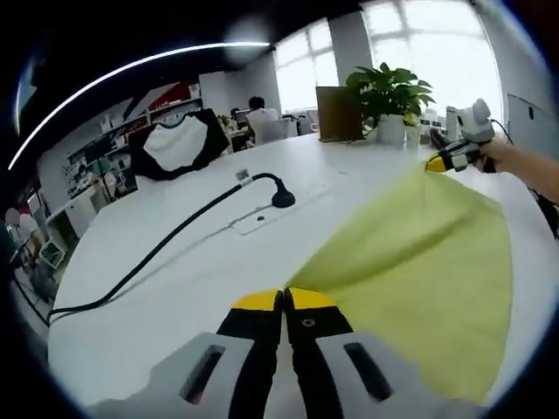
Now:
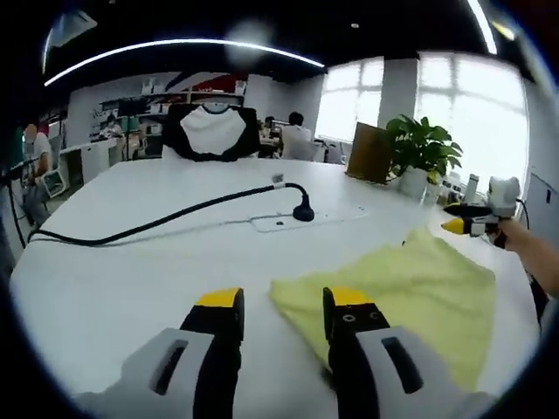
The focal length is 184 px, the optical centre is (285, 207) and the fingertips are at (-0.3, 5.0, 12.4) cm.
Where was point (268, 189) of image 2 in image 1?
[237, 189]
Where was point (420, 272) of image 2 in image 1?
[417, 225]
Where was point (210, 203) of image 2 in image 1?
[187, 223]
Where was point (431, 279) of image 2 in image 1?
[428, 230]
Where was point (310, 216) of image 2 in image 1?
[290, 200]
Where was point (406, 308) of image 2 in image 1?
[408, 272]
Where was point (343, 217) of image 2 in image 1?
[326, 189]
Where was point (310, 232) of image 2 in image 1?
[294, 216]
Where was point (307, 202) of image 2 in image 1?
[282, 187]
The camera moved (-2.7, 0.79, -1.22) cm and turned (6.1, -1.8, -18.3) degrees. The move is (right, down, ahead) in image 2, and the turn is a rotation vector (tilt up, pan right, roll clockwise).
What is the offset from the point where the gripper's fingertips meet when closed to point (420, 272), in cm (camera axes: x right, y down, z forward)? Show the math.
Match in image 1: (417, 225)
Lens distortion: too large to triangulate
Depth ≈ 19.2 cm
Right of the camera ≈ 18.7 cm
Down from the camera ≈ 9.1 cm
Offset = (right, down, depth) - fingertips = (18.7, 9.1, 19.2) - (-0.3, 5.0, 12.4) = (19.0, 4.1, 6.8) cm
Would closing now pinch that exact spot? no
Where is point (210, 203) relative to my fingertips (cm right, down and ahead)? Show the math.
Match in image 1: (187, 223)
Lens distortion: too large to triangulate
Depth ≈ 22.7 cm
Right of the camera ≈ -9.9 cm
Down from the camera ≈ -0.5 cm
Offset = (right, down, depth) - fingertips = (-9.9, -0.5, 22.7) - (-0.3, 5.0, 12.4) = (-9.6, -5.5, 10.3) cm
Would closing now pinch that exact spot? no
